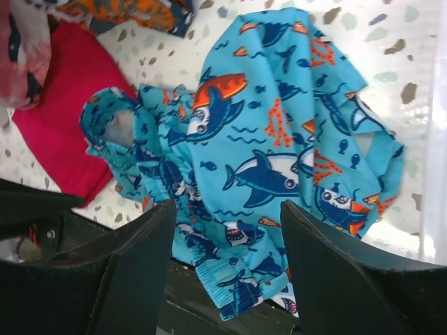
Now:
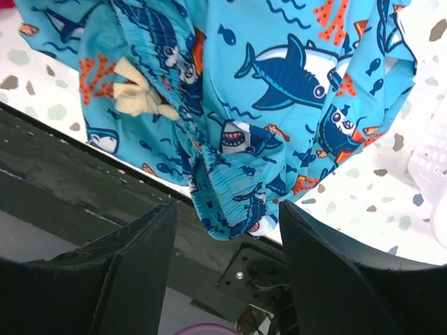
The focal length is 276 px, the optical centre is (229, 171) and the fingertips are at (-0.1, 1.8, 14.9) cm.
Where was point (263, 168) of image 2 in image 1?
[245, 257]
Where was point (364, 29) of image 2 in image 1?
[318, 124]
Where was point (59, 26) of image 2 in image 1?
[133, 180]
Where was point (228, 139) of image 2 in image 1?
[231, 235]
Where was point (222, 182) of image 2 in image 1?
[207, 273]
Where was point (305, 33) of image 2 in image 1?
[264, 146]
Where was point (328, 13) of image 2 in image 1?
[273, 128]
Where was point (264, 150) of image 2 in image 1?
[256, 240]
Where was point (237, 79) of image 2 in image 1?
[225, 191]
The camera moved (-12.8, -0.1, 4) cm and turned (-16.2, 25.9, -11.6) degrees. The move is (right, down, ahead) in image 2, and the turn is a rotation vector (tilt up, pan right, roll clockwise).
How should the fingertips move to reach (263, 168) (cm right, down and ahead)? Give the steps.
Same point in image 1: (245, 257)
Lens distortion: small
Corrected for the turn = (245, 257) rotated by (16.2, -25.9, 11.6) degrees = (106, 168)
Disparity in x = 106 - 263 = -157 px
Pixels from centre = 106 - 229 = -123 px
Depth = (focal length · move right - pixels from centre · move ahead) / disparity = (276 · (-12.8) - (-123) · 4) / (-157) = (-3532.8 - (-492)) / (-157) = -3040.8 / (-157) = 19.4 cm
Right of the camera = (x - centre x) · depth / focal length = (263 - 229) · 19.4 / 276 = 2.4 cm
Down from the camera = (y - centre y) · depth / focal length = (168 - 171) · 19.4 / 276 = -0.2 cm
Offset = (right, down, depth) - fingertips = (2.4, -0.2, 19.4) - (-0.1, 1.8, 14.9) = (2.5, -2.0, 4.5) cm
Is that point where the fingertips would close? no
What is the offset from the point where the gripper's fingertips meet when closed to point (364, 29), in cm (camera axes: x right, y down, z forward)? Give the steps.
Same point in image 1: (318, 124)
Lens distortion: small
Corrected for the turn = (318, 124) rotated by (16.2, -25.9, 11.6) degrees = (208, 49)
Disparity in x = 208 - 364 = -156 px
Pixels from centre = 208 - 229 = -21 px
Depth = (focal length · move right - pixels from centre · move ahead) / disparity = (276 · (-12.8) - (-21) · 4) / (-156) = (-3532.8 - (-84)) / (-156) = -3448.8 / (-156) = 22.1 cm
Right of the camera ≈ 11.1 cm
Down from the camera ≈ -11.6 cm
Offset = (right, down, depth) - fingertips = (11.1, -11.6, 22.1) - (-0.1, 1.8, 14.9) = (11.2, -13.4, 7.2) cm
Is that point where the fingertips would close? no
